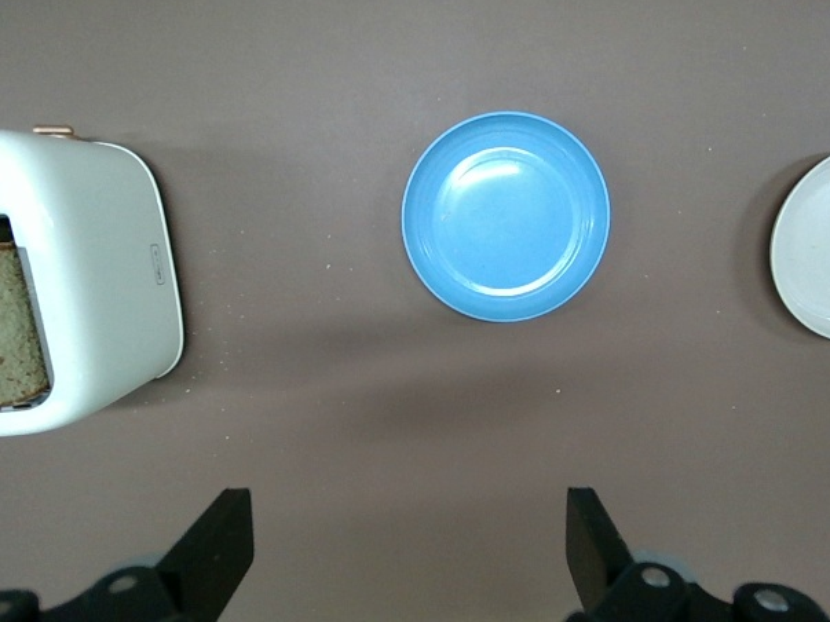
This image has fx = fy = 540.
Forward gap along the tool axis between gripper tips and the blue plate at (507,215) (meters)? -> 0.366 m.
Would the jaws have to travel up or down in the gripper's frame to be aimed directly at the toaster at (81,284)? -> The gripper should go up.
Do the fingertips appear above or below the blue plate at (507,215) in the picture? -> In the picture, the fingertips are below the blue plate at (507,215).
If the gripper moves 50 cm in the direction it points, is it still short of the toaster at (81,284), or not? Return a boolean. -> false
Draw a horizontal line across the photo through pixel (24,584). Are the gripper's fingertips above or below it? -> In the photo, the gripper's fingertips are above pixel (24,584).
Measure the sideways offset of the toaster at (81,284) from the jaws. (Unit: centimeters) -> It's 25.5 cm left.
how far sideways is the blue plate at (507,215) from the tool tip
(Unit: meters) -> My estimate is 0.070 m right.
